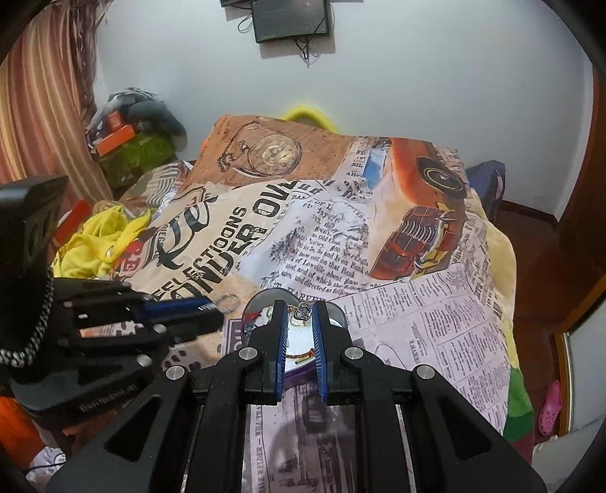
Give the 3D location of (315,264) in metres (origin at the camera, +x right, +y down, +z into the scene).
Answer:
(0.024, 0.016, 0.280)

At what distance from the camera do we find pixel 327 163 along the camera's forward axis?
525 millimetres

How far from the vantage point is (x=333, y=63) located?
3.050ft

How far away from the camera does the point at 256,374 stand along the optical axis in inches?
2.79

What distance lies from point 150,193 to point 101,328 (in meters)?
0.897

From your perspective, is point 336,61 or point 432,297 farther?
point 336,61

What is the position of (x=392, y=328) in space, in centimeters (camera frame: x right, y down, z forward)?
(9.8, 7.9, 21.3)

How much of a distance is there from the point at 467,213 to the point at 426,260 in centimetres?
20.3

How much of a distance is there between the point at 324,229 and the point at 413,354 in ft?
0.626

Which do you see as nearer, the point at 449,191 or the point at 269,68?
the point at 449,191

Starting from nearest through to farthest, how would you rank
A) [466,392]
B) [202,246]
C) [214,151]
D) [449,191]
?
1. [466,392]
2. [202,246]
3. [449,191]
4. [214,151]

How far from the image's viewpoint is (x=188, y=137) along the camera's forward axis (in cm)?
144.3

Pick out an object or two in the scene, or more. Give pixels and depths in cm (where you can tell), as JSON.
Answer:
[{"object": "tin", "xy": [337, 318], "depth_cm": 20.6}, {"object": "screen", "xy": [289, 18]}, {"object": "small dark ornate ring", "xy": [303, 313]}]

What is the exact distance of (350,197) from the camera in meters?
0.432

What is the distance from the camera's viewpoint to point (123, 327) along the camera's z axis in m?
0.195

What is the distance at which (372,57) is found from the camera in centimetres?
84.6

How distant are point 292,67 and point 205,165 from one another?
2.983 feet

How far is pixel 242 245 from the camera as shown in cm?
29.7
